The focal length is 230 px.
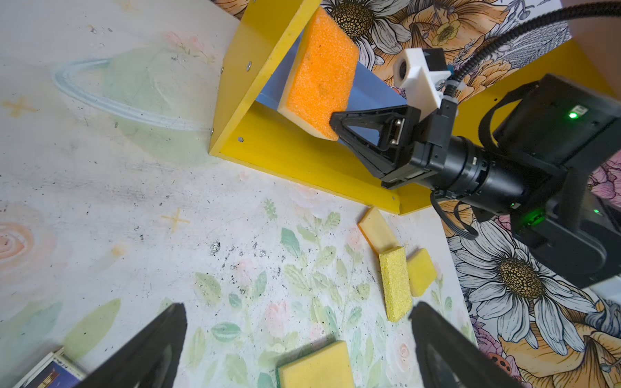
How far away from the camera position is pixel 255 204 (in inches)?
14.31

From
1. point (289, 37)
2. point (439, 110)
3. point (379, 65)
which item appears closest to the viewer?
point (289, 37)

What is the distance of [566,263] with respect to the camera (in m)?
0.214

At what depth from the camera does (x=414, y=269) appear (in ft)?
1.856

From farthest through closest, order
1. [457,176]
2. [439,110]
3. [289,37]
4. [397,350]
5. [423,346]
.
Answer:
[397,350] > [457,176] > [439,110] > [289,37] > [423,346]

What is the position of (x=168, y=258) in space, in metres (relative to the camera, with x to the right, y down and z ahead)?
(-0.168, 0.071, 0.267)

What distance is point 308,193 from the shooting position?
44.6 cm

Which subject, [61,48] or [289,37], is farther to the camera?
[61,48]

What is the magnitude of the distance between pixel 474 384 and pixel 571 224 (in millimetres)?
223

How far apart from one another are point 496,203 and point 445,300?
0.501 metres

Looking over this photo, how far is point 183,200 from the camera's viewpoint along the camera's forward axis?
29.6 centimetres

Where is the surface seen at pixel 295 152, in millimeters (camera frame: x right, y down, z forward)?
(-31, -74, 441)

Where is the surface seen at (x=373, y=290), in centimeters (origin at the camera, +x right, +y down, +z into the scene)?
(12.4, 17.9, 47.4)

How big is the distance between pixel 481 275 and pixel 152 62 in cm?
97.5

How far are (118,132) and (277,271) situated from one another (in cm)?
27.0

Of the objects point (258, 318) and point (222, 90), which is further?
point (222, 90)

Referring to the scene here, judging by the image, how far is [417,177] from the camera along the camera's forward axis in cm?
23.0

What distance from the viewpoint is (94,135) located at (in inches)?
10.07

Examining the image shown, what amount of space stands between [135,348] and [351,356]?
1.304 ft

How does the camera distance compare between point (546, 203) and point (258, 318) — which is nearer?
point (546, 203)

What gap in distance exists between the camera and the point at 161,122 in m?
0.310

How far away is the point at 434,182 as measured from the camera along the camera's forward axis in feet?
0.797

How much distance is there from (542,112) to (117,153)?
1.395 feet
